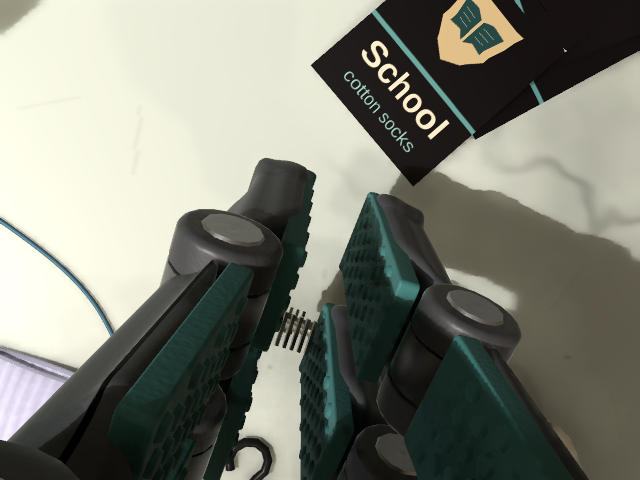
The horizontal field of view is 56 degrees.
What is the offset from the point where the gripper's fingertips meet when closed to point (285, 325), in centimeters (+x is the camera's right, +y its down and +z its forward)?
(-0.5, 0.6, 1.9)

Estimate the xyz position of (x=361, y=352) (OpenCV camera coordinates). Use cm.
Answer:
(0.7, 1.9, 10.2)

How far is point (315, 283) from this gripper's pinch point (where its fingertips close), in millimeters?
67

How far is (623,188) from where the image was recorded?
0.689 ft

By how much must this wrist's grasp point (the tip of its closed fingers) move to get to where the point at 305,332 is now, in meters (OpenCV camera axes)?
(0.000, 0.007, 0.011)

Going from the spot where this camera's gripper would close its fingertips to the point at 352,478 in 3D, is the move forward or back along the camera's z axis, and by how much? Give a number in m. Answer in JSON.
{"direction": "back", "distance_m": 0.028}

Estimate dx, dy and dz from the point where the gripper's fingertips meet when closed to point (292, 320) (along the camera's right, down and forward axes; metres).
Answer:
(-0.003, 0.004, 0.011)

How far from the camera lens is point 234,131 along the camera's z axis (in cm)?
19.2

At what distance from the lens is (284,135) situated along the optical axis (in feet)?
0.636

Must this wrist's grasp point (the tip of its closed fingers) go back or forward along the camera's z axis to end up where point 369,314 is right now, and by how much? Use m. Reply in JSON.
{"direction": "back", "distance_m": 0.025}

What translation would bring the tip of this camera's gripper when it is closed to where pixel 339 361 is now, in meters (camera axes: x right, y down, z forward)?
(0.007, 0.010, -0.004)

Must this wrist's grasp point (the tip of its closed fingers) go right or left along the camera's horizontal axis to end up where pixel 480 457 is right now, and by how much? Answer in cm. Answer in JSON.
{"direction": "right", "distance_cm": 2.2}

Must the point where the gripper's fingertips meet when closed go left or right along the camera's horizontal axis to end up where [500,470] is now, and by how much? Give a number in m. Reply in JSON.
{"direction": "right", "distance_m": 0.023}

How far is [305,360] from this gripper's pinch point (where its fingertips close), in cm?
2.3

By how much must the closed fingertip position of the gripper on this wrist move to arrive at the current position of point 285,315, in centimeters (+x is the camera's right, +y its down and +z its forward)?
(-0.5, 0.2, 1.1)

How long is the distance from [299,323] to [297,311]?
0.077ft

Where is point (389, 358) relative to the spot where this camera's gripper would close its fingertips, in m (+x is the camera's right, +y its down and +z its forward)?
(0.016, 0.006, -0.021)

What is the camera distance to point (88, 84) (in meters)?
0.185
